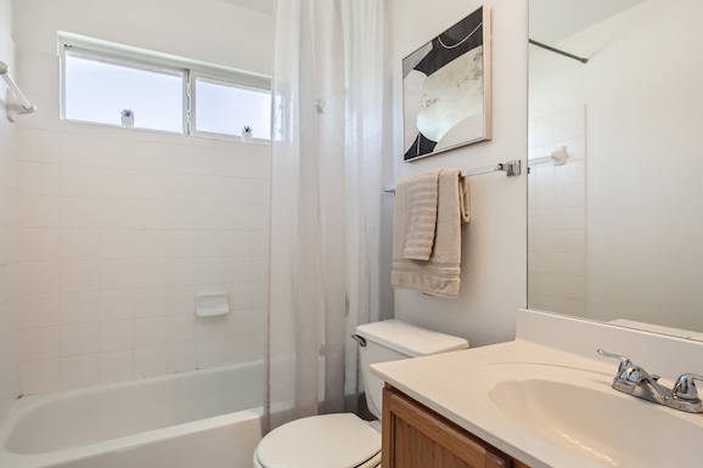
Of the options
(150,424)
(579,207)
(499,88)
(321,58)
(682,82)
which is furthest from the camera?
(150,424)

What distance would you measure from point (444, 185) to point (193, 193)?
1.48 m

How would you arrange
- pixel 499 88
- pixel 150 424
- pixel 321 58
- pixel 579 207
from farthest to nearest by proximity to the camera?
pixel 150 424 → pixel 321 58 → pixel 499 88 → pixel 579 207

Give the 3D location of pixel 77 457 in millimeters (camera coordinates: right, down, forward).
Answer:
(-926, 756, 1202)

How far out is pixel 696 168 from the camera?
840 millimetres

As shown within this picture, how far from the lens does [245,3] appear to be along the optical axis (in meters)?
2.12

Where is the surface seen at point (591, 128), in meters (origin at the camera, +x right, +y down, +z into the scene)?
(0.68, -0.30, 1.03)

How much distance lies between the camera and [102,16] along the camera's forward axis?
1869 millimetres

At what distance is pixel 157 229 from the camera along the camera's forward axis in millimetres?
2009

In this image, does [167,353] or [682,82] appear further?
[167,353]

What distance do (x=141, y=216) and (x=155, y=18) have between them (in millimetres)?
1080

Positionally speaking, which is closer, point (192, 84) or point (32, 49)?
point (32, 49)

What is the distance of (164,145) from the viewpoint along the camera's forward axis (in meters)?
2.04

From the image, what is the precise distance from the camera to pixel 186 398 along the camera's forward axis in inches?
79.0

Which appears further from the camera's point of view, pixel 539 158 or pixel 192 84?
pixel 192 84

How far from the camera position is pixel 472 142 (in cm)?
134

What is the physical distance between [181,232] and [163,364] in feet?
2.45

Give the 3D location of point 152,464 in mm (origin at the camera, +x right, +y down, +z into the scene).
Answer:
(-721, 838, 1291)

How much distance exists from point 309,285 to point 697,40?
1.36m

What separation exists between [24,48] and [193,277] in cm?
136

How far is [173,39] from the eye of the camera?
203 centimetres

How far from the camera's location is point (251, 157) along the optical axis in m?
2.26

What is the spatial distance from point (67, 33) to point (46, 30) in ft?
0.26
